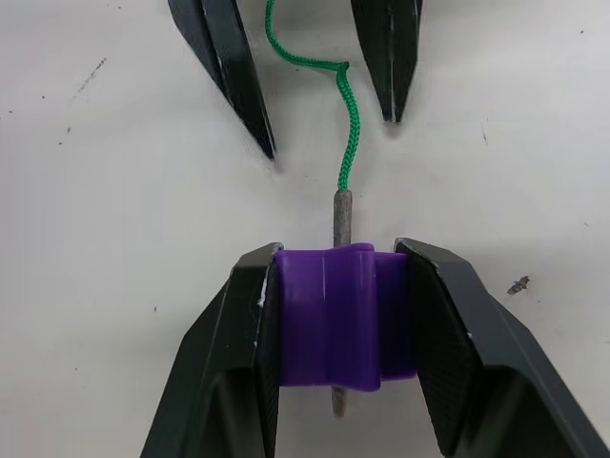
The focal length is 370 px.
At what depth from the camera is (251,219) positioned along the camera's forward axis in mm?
109

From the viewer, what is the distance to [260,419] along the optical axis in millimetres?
63

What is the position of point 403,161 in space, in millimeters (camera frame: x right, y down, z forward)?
(29, -19, 111)

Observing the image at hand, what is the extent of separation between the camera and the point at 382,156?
11.2cm

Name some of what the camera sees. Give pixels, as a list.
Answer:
- braided green lace [355,133]

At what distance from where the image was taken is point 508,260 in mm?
102

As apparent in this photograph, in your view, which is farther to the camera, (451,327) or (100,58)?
(100,58)

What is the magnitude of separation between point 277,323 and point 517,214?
75 mm

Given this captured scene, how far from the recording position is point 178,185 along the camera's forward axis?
0.11m

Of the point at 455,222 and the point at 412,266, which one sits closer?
the point at 412,266

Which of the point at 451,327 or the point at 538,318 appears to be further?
the point at 538,318

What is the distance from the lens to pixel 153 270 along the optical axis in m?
0.11

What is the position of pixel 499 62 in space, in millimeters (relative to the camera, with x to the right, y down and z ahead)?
(63, -53, 119)

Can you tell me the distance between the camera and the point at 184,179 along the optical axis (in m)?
0.11

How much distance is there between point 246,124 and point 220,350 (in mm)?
68

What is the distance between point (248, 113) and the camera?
4.12 inches

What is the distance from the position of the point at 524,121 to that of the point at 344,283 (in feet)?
0.26

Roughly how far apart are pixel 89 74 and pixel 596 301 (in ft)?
0.56
